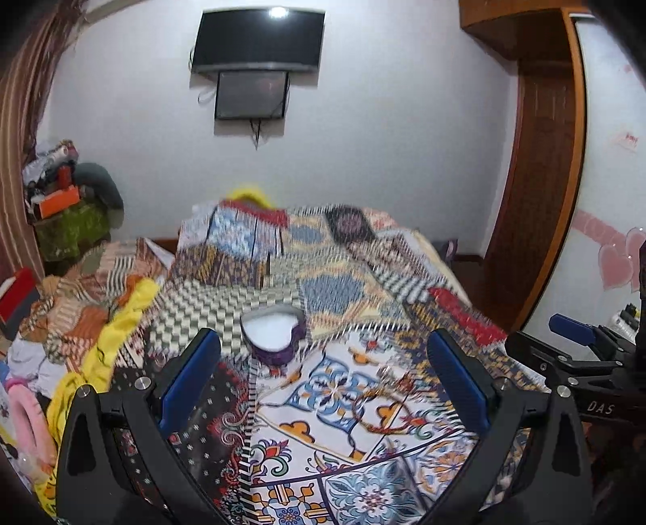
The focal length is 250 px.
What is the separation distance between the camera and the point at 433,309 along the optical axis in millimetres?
431

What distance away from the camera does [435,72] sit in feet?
4.023

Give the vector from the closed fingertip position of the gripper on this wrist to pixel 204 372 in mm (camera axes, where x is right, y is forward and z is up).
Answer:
(-51, -41, -14)

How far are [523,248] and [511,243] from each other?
0.506 ft

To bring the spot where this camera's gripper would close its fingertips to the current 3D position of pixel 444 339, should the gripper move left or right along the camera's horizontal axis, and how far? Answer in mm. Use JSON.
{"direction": "right", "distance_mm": 54}

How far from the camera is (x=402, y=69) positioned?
1.202m

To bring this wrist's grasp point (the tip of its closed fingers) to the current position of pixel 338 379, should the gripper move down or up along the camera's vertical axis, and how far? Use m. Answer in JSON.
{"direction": "down", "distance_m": 0.101}

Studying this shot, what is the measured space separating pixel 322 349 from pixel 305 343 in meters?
0.040

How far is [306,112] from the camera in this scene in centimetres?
126.7

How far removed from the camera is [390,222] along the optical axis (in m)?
0.865

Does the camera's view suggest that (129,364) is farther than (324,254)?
No

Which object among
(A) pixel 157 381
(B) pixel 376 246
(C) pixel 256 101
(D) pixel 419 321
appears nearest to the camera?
(A) pixel 157 381

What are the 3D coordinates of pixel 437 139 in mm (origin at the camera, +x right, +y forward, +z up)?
(806, 1480, 852)

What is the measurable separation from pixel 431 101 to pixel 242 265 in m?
1.641

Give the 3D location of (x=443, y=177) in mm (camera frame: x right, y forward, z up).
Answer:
(897, 1628, 617)

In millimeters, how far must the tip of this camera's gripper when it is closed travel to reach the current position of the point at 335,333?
235

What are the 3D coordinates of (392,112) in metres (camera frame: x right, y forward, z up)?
(0.441, 1.346, 0.950)

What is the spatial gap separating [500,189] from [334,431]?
2331 mm

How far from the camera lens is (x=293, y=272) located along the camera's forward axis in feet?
1.899

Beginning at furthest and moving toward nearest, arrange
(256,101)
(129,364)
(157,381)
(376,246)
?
(256,101), (376,246), (129,364), (157,381)

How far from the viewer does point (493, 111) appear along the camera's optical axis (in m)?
1.413

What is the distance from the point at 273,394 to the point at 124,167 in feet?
5.466

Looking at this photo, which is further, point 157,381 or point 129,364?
point 129,364

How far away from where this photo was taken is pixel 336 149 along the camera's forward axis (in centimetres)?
140.8

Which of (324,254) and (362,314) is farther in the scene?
(324,254)

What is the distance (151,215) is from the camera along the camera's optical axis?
4.338 ft

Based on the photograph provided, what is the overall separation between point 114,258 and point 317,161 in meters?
1.220
